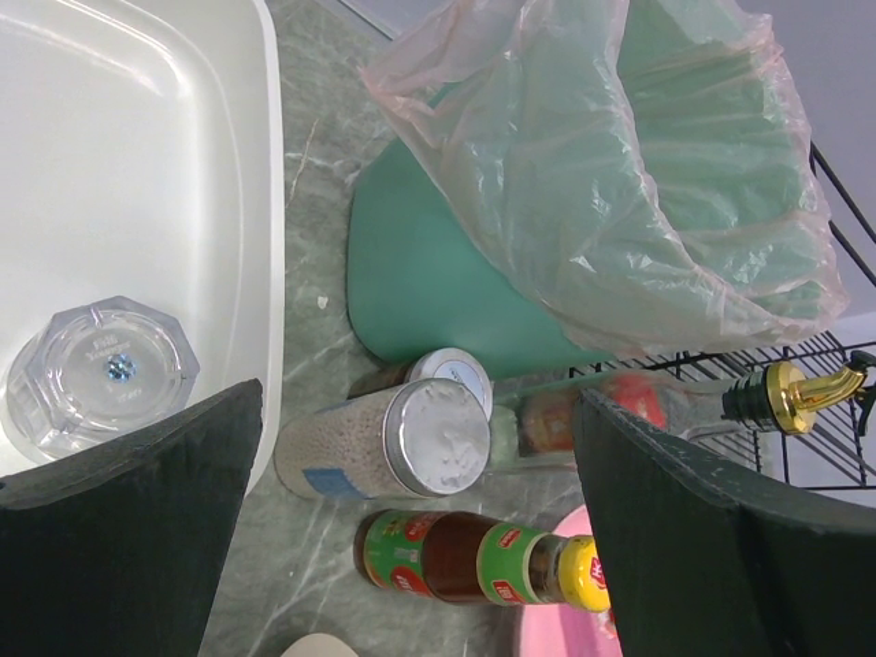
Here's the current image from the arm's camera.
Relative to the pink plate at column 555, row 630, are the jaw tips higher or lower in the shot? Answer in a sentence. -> The jaw tips are higher in the shot.
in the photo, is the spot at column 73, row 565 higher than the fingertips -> No.
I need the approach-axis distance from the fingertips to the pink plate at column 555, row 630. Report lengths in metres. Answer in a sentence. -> The forward offset of the pink plate at column 555, row 630 from the gripper's fingertips along the approach axis is 0.008 m.
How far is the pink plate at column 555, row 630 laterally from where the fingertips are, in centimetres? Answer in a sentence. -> For the fingers to line up with the pink plate at column 555, row 630, the hand should shift 10.2 cm to the right.
